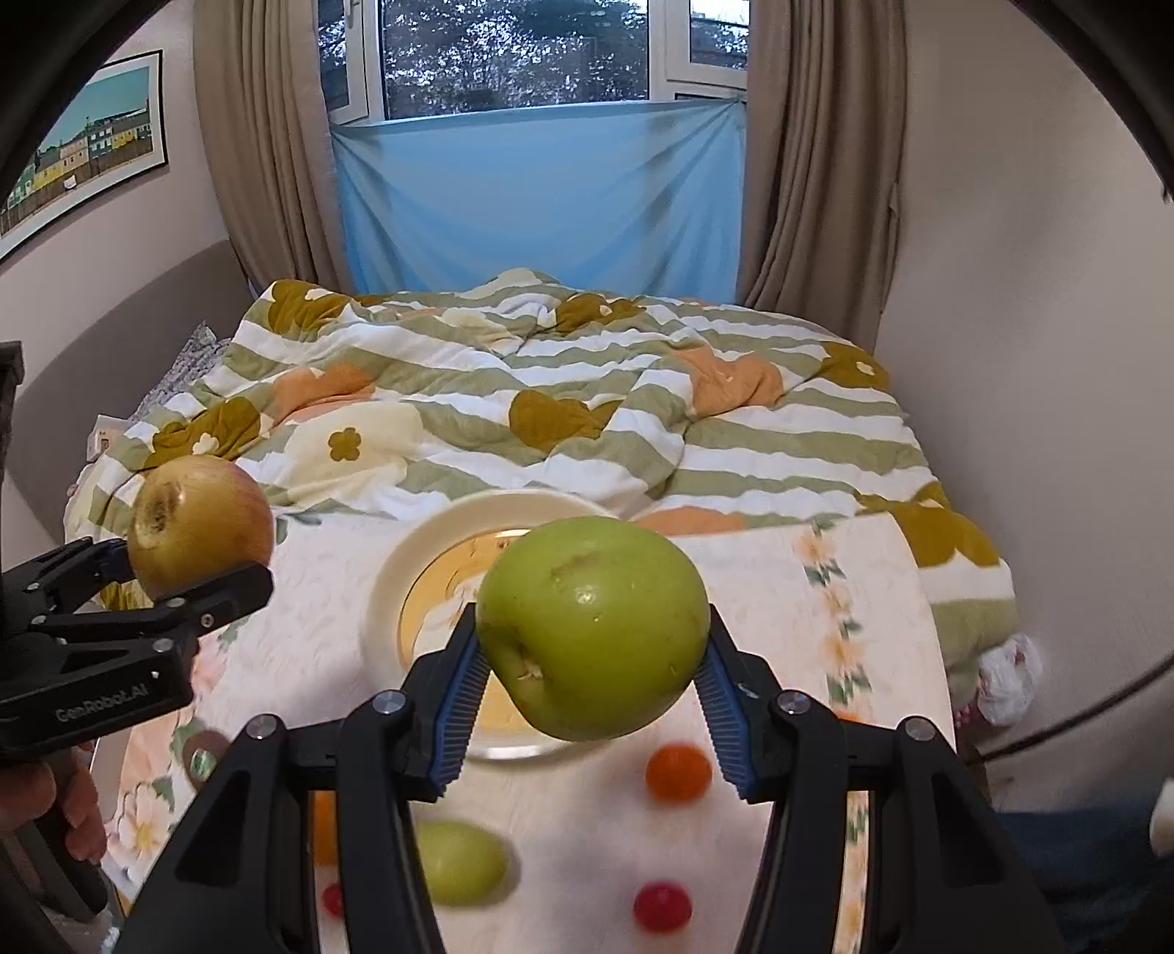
1. Does a 30 mm opening suffice to grasp the green apple located at 593,614 across its width?
Nope
2. Could you estimate how far the plate located at 434,571 is from the camera? I need it in mm. No need to be exact. Leave out the unit.
325
3. Who is nearer to the camera, the green apple located at 593,614 or the cherry tomato located at 679,773?
green apple
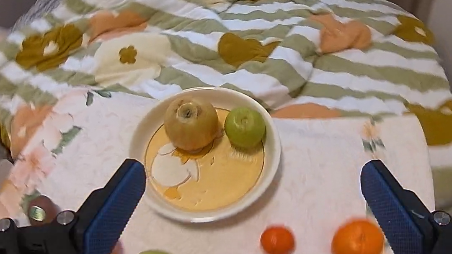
4. Could you estimate how far the green apple located at 245,124 is from the camera? I need it in mm. No need to be exact. Leave out the unit.
314
5. Who is nearer to the camera, the plate located at 200,199 or the small orange located at 359,239?
small orange
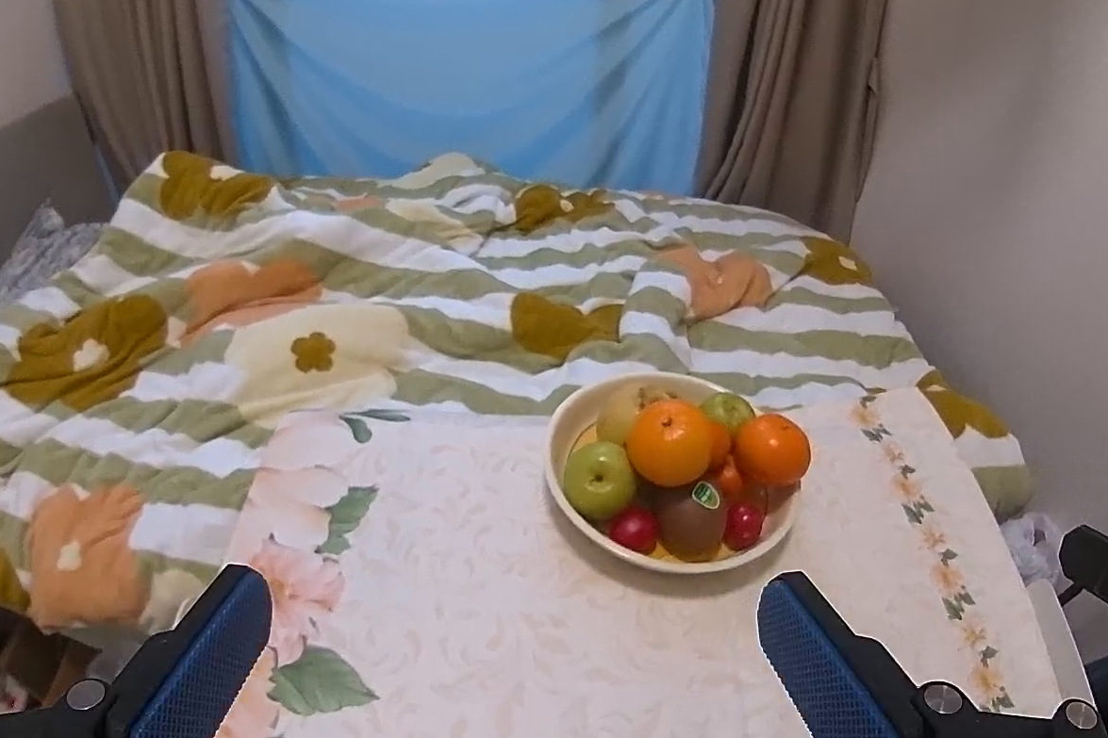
6. Could you estimate how far the striped flowered quilt located at 84,456 is from the camera? I need it in mm. No need to be exact. Leave out the unit.
671
7. Who is nearer to the camera, the bowl located at 576,414 or the green apple located at 597,482?
green apple
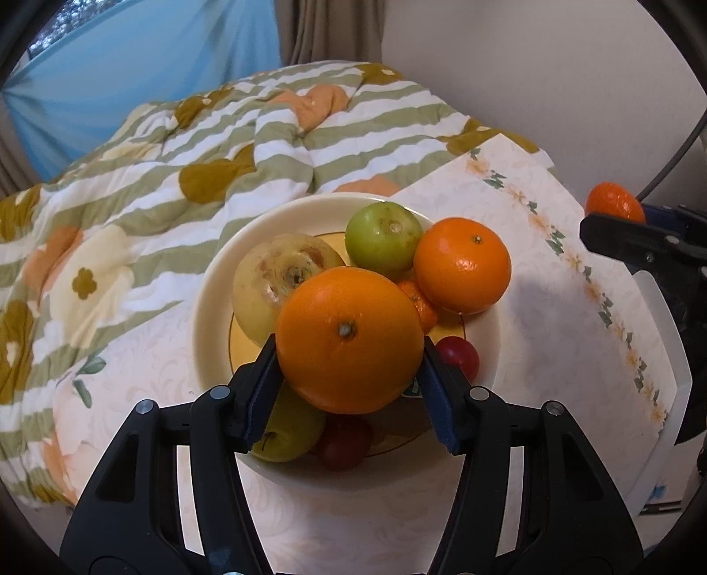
8. Could you estimate how far the bowl located at 219,342 is from the camera? I need it in mm. No need to be exact. Leave out the unit.
160
9. Who is nearer to the camera, the large orange located at 349,338 or the green apple located at 295,424?
large orange
